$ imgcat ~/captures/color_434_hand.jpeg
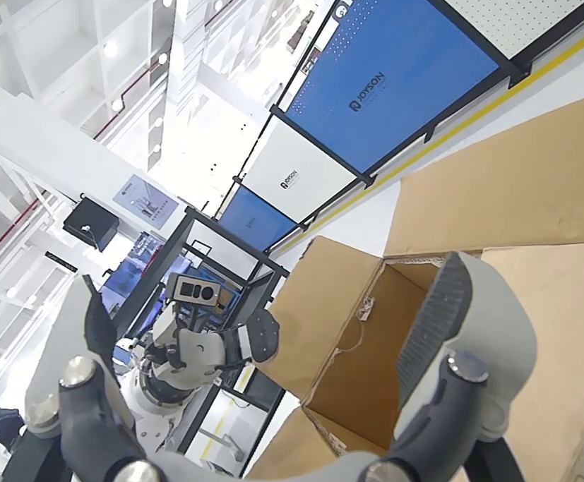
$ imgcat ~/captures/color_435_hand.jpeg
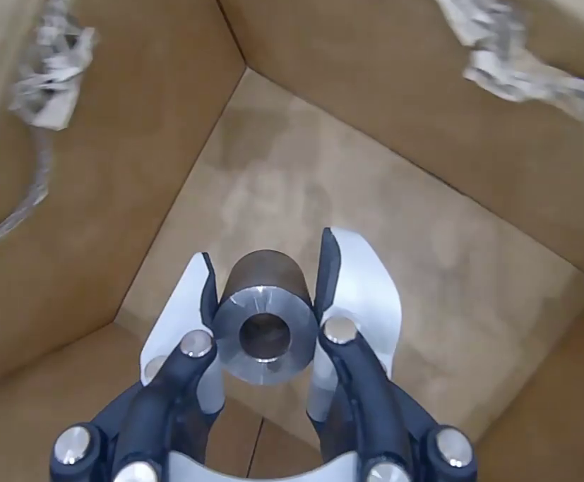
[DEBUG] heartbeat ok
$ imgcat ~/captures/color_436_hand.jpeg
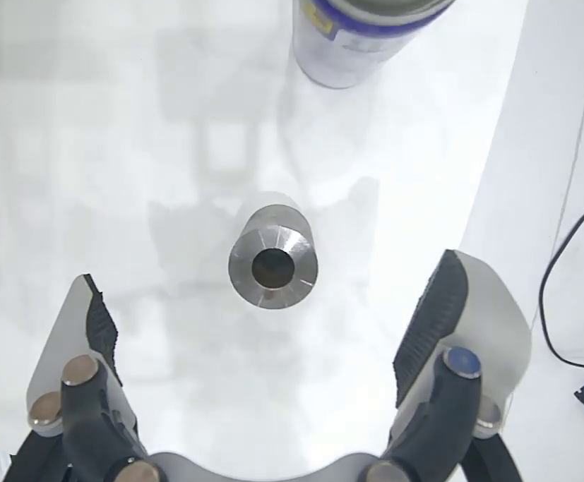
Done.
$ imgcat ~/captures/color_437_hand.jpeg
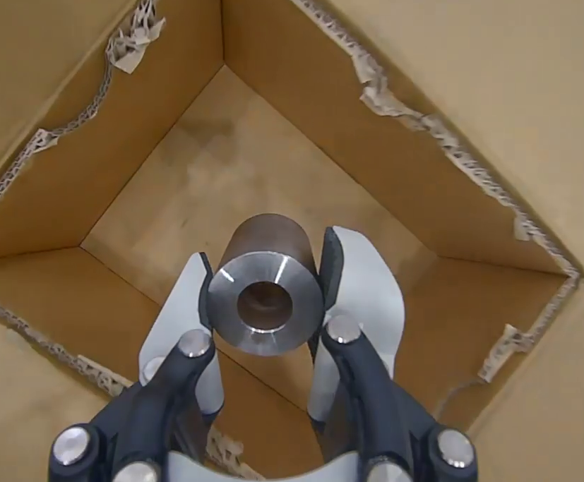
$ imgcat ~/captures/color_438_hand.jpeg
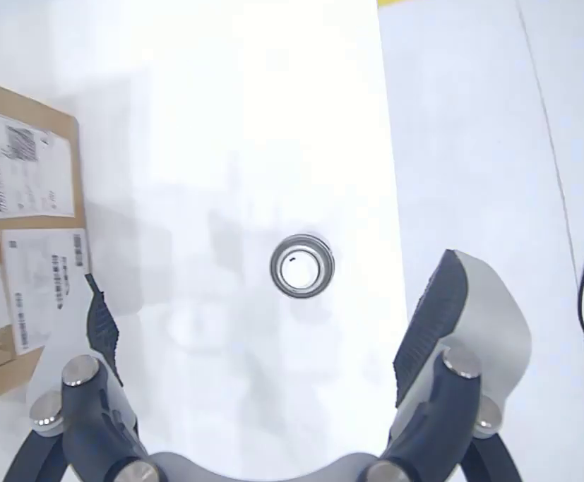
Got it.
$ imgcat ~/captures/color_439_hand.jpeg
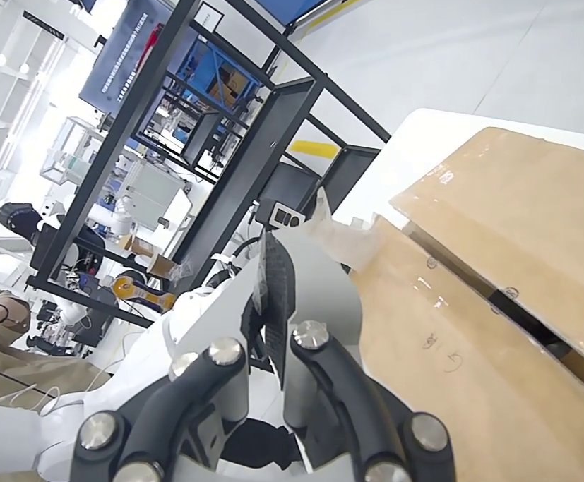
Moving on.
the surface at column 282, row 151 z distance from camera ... 0.808 metres
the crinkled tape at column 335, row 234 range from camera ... 0.360 metres
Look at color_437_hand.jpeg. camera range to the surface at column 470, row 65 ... 0.184 metres
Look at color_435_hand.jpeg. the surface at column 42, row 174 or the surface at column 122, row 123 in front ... the surface at column 42, row 174
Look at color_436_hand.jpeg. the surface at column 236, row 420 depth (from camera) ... 0.224 metres
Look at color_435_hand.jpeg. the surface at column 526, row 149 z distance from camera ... 0.144 metres
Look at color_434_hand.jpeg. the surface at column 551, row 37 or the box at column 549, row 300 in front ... the box at column 549, row 300
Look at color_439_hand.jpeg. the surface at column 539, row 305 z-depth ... 0.216 metres
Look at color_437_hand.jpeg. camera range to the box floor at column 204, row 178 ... 0.325 metres
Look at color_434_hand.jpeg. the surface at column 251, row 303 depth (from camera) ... 1.104 metres
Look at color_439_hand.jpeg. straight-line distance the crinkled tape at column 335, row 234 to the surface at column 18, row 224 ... 1.509 metres
